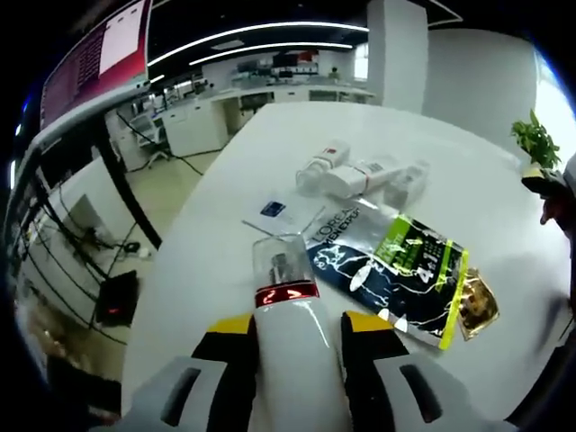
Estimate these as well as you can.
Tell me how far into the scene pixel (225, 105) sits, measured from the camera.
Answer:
Roughly 2.263 metres from the viewpoint.
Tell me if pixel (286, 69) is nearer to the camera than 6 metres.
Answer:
yes
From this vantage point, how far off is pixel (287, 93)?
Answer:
Roughly 1.842 metres from the viewpoint.
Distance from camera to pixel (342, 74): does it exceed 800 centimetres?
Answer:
no
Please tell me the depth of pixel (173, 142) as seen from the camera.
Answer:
Approximately 2.127 metres.
